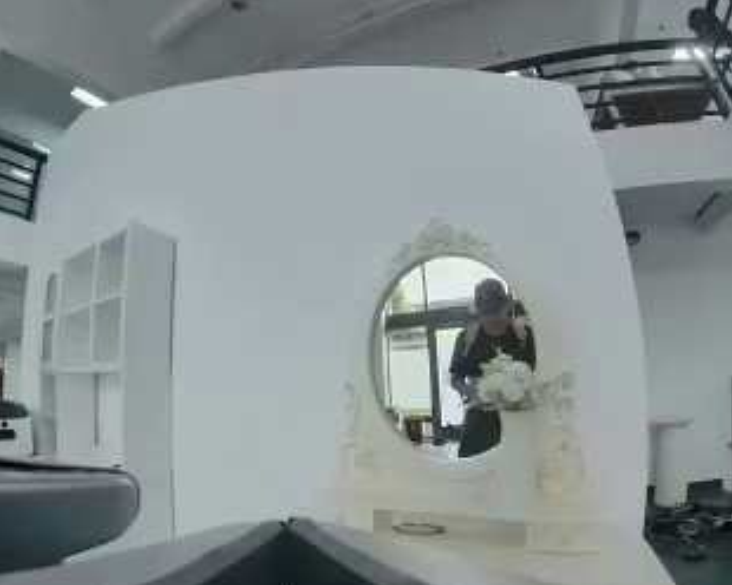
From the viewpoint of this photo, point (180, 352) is 131 cm away.
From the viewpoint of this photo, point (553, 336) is 84 cm away.
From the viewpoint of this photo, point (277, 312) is 116 cm away.
